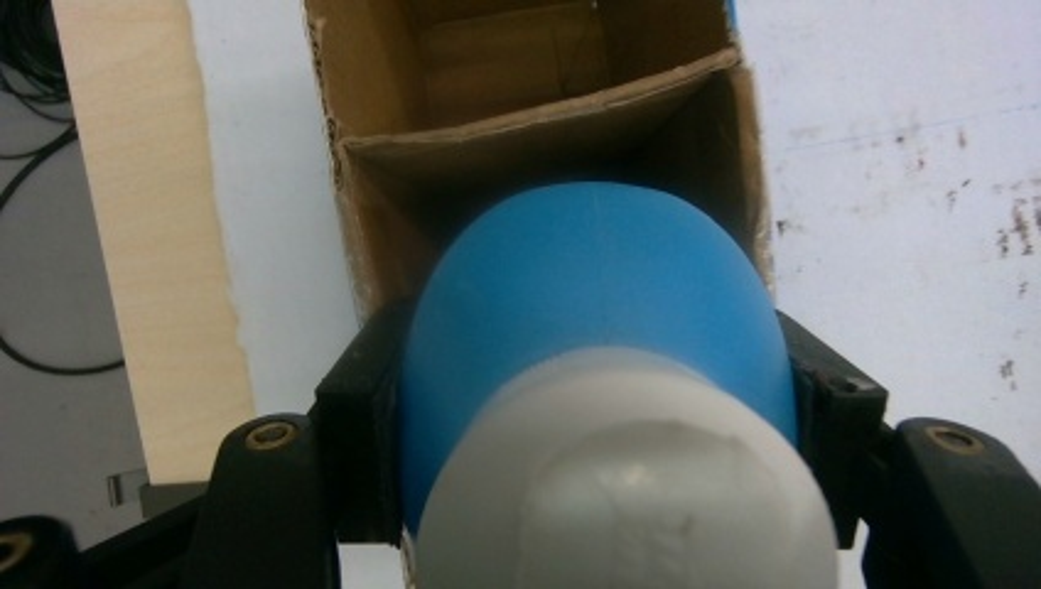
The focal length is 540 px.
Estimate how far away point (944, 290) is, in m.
0.28
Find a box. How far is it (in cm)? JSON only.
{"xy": [497, 96], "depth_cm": 28.0}
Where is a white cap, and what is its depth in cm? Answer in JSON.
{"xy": [619, 484], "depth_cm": 5.1}
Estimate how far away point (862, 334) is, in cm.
28.5
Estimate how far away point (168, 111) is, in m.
0.30
